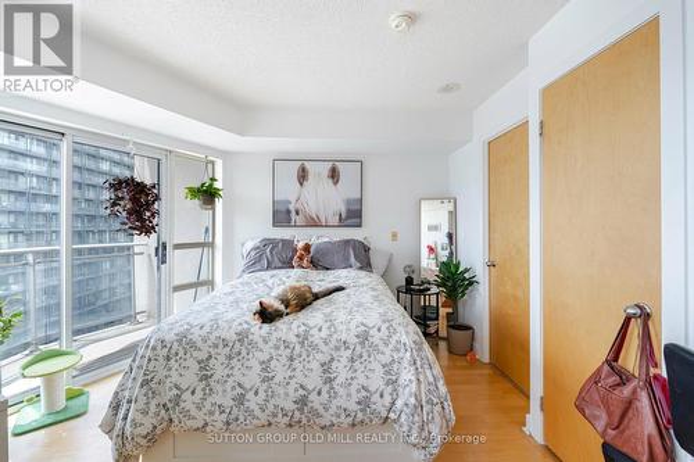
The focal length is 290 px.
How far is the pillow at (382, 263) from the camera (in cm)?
341.2
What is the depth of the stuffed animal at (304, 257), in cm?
294.9
